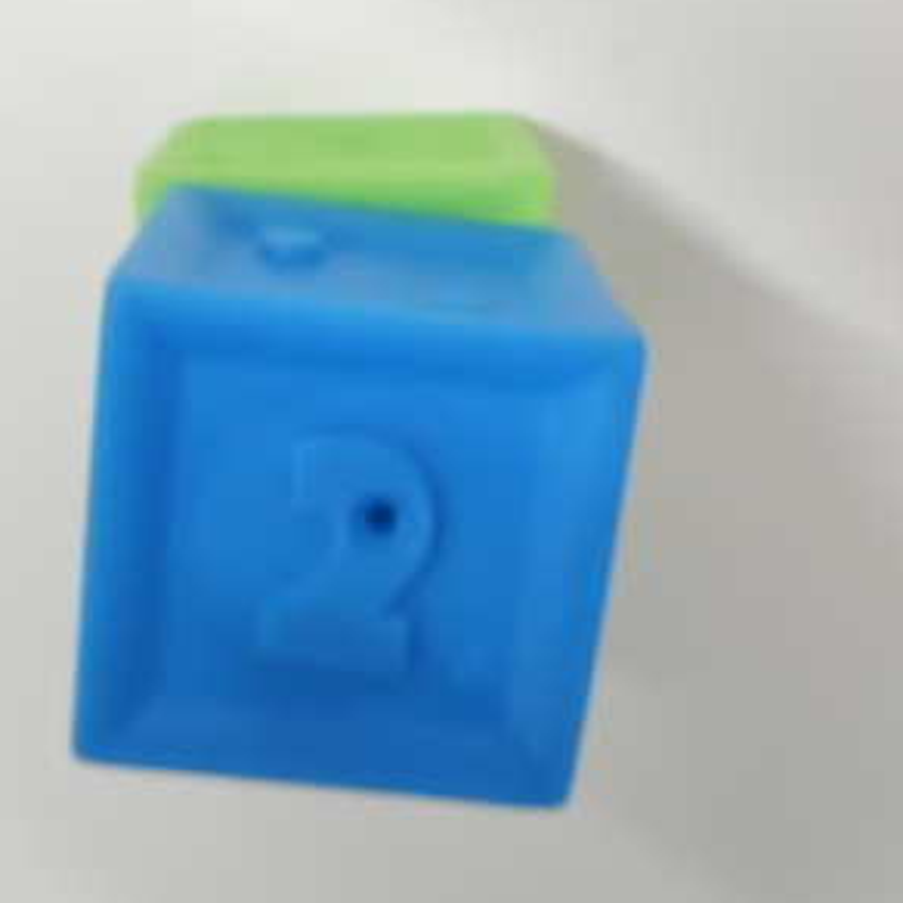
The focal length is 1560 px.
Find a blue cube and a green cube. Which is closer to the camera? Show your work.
Blue cube: pixel (369, 406), depth ≈ 15.7 cm
Green cube: pixel (471, 165), depth ≈ 20.3 cm
Depths: 15.7 < 20.3
Answer: blue cube
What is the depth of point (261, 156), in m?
0.212
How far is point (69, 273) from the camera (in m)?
0.255
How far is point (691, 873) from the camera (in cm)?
28.6
